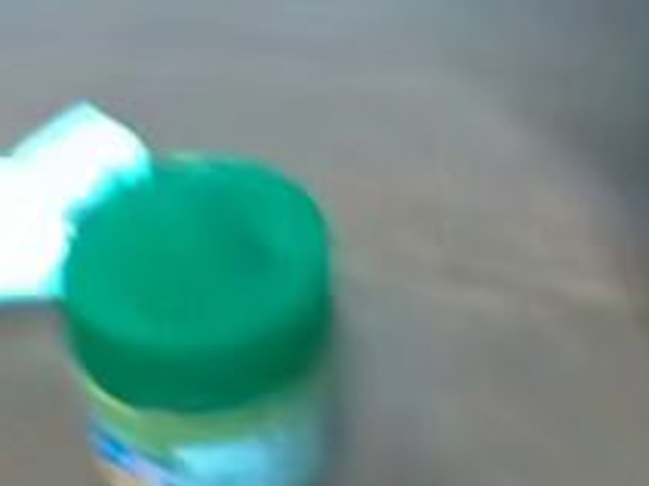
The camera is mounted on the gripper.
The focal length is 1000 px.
**Checking: how far is the point at column 379, row 450 from my camera right now?**
The camera is 11.5 inches from the point at column 379, row 450.

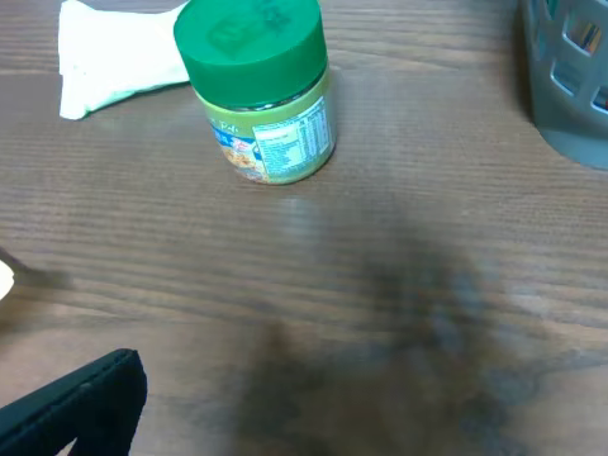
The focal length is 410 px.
**Checking: how far is the point at column 340, row 261 from my camera right now?**
The camera is 8.2 inches from the point at column 340, row 261.

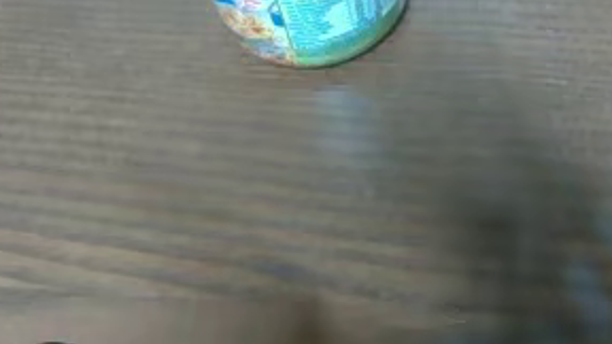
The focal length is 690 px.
**Checking: how far is the point at column 466, row 291 from my camera right now?**
The camera is 7.5 inches from the point at column 466, row 291.

